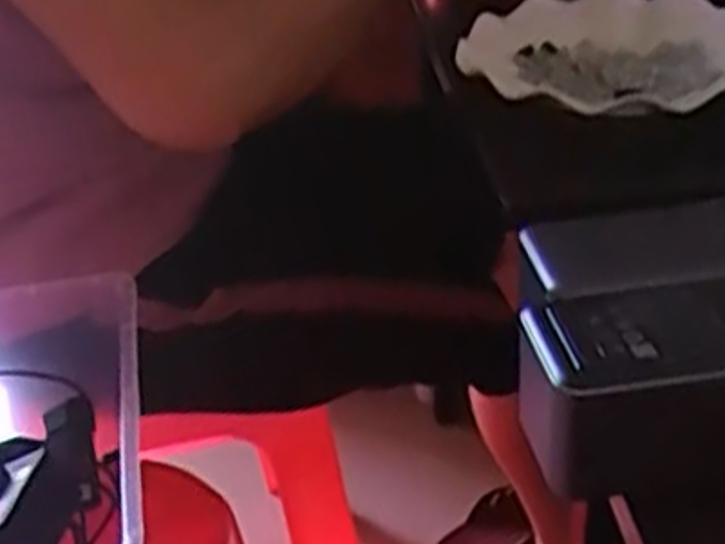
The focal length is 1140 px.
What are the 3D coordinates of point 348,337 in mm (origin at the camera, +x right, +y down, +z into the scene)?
(-12, 55, 961)

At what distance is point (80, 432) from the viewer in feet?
2.70

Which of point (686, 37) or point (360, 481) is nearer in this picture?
point (686, 37)

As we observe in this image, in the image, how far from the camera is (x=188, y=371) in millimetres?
905

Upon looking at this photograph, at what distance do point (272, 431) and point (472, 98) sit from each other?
1.357ft

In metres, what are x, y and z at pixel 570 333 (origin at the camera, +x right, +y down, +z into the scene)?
(0.069, 0.021, 0.386)

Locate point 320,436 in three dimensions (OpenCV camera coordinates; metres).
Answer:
(-0.037, 0.146, 1.013)

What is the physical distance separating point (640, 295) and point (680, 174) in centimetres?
24.8

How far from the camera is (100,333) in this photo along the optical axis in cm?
81.9

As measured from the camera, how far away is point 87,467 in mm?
824

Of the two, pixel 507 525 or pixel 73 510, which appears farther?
pixel 507 525

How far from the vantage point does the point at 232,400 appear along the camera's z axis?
0.95 m

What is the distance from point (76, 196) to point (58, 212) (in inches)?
0.71

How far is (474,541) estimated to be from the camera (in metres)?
1.36

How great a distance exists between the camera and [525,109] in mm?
629

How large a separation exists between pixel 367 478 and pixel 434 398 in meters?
0.15

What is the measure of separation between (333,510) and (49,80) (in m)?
0.49

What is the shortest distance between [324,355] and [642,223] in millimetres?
541

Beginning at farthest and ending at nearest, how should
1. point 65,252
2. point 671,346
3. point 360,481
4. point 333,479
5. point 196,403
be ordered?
point 360,481 → point 333,479 → point 196,403 → point 65,252 → point 671,346

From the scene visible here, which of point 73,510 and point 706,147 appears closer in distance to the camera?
point 706,147

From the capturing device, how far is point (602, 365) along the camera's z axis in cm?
37.0

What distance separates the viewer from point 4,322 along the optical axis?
81.4 centimetres

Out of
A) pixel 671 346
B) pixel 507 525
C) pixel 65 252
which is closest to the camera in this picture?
pixel 671 346
